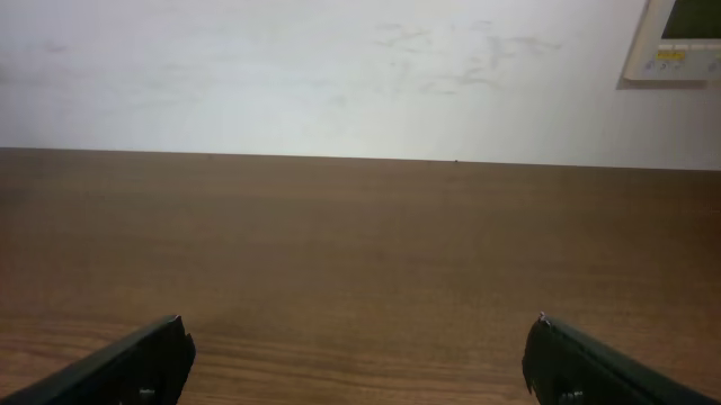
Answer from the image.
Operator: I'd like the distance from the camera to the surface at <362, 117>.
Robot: 59.5 centimeters
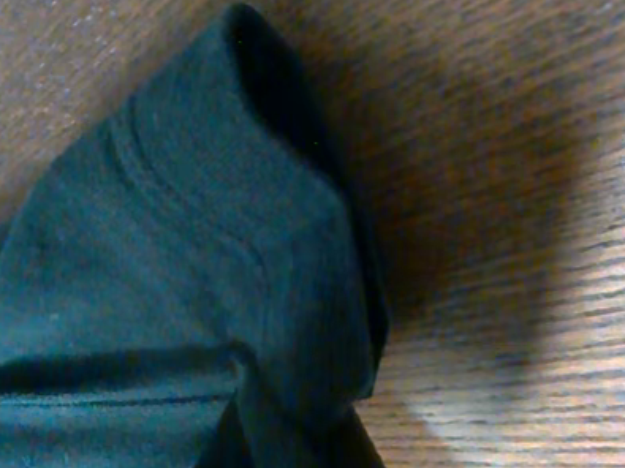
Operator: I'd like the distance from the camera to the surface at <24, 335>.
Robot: 12.9 centimeters
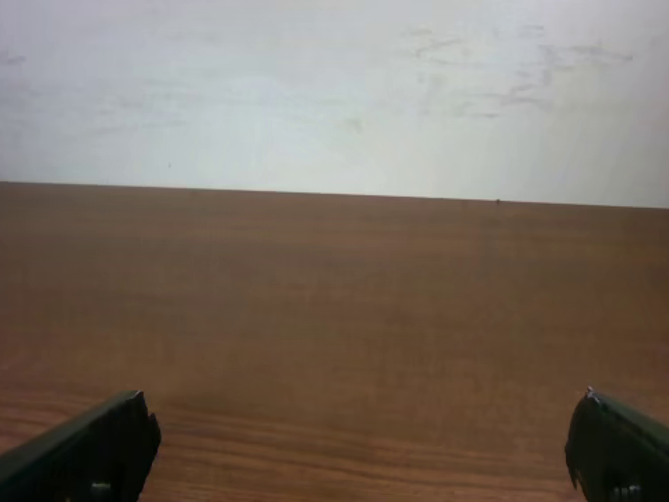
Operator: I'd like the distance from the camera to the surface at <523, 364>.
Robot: 33.5 centimeters
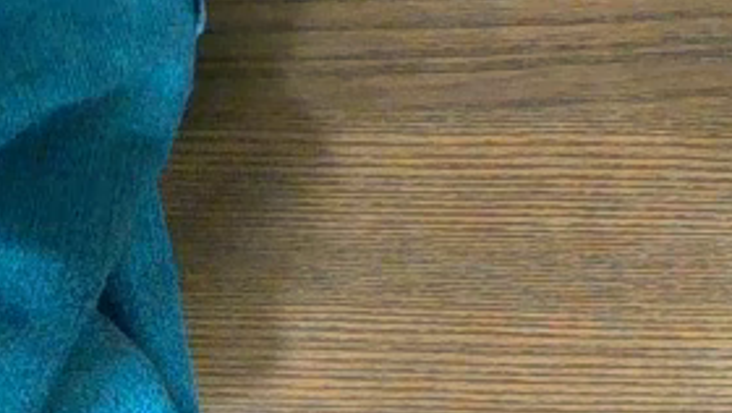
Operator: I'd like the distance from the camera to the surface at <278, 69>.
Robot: 22.8 centimeters
